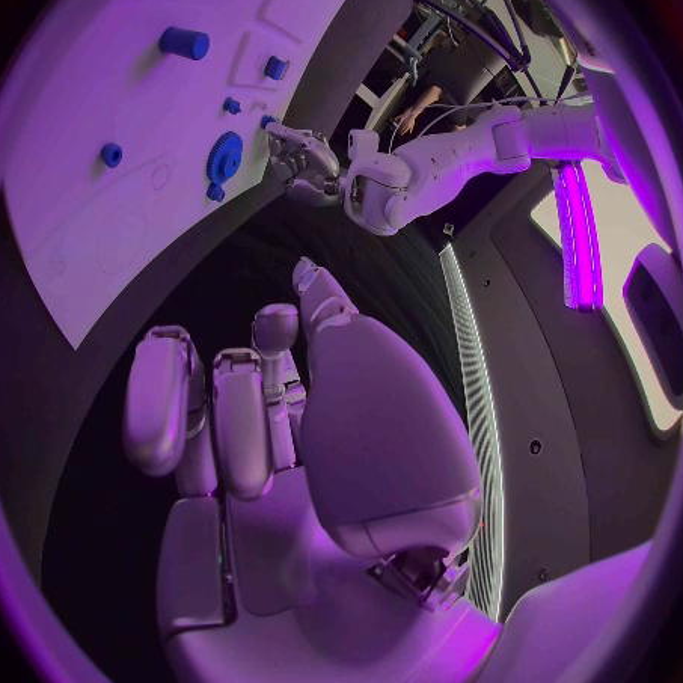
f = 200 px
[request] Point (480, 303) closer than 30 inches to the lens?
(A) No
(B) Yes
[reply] A
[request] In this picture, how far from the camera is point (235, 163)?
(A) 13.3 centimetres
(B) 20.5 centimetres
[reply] B
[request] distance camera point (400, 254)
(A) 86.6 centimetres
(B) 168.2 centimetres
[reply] B
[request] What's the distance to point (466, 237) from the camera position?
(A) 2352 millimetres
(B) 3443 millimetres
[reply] A
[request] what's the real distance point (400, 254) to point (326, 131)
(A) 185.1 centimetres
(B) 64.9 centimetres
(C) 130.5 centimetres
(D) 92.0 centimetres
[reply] C
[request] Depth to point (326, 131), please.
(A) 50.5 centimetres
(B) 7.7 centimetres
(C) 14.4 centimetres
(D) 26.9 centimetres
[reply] A
